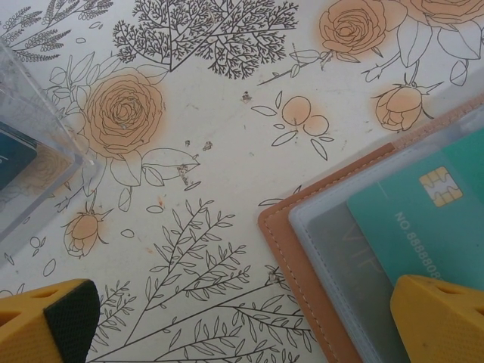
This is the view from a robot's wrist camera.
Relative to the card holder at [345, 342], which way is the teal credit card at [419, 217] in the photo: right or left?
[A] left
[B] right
[B]

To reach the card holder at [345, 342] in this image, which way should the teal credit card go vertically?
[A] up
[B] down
[B]

